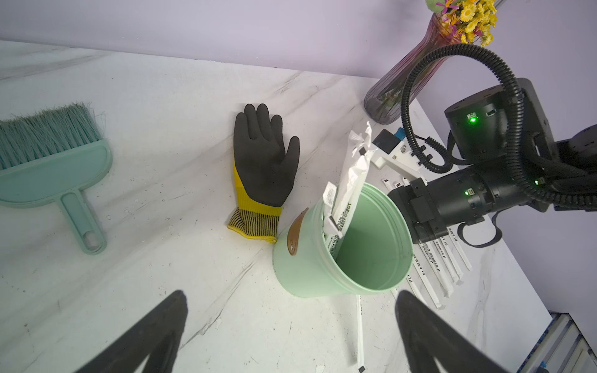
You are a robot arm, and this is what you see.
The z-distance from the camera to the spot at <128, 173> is 11 inches.
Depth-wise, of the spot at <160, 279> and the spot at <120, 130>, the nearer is the spot at <160, 279>.
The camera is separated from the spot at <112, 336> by 9 inches.
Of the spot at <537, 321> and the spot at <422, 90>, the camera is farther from the spot at <422, 90>.
